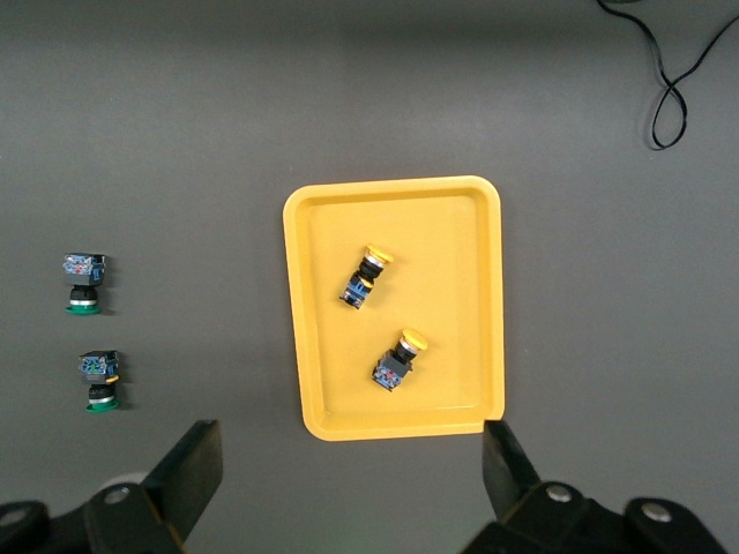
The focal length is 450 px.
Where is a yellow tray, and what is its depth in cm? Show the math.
Pixel: (440, 289)
Endpoints: (389, 181), (404, 435)
Span in the image = √((404 − 389)² + (435 − 181)²) = 254 px
Physical span ≈ 33.1 cm
Distance = focal length × physical span ÷ span in the image = 450 × 33.1 ÷ 254 = 58.6 cm
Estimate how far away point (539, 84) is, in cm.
54.6
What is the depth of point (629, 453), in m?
0.621
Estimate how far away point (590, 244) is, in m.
0.575
